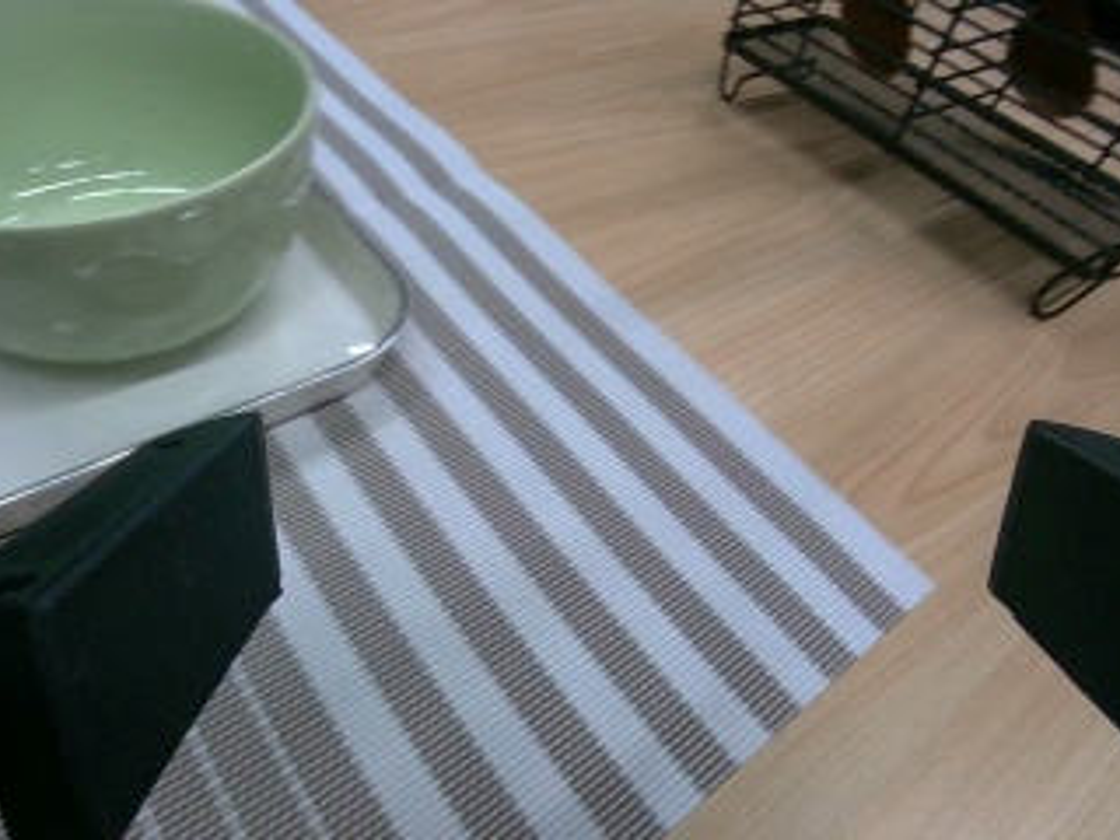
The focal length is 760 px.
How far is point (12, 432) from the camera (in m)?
0.195
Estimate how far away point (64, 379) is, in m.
0.208
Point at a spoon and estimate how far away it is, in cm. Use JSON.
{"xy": [1051, 57], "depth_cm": 30.6}
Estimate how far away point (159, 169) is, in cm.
24.9
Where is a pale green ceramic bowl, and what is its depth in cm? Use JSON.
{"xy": [64, 138], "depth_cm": 23.4}
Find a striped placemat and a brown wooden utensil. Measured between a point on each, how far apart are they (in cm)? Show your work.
Striped placemat: at (593, 586), depth ≈ 19.5 cm
Brown wooden utensil: at (869, 36), depth ≈ 35.5 cm
Offset across the image ≈ 26.2 cm
Depth offset = 35.5 - 19.5 = 16.0 cm
Straight-line distance = √(offset across the image² + depth offset²) = √(26.2² + 16.0²) = 30.7 cm
